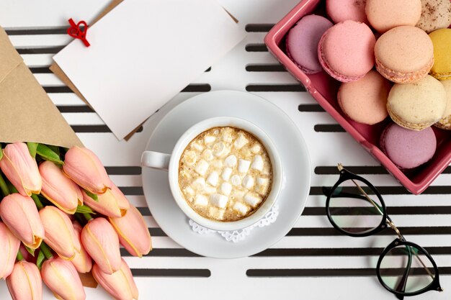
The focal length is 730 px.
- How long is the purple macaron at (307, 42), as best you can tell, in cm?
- 4.8 centimeters.
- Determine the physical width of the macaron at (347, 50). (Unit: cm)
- 4.7 centimeters.
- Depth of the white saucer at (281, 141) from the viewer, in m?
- 0.624 meters.
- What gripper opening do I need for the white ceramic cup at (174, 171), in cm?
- 9.0 centimeters.
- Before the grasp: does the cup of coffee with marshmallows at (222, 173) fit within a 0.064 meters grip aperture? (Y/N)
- N.
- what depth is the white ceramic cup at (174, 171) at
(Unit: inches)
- 22.8 inches.
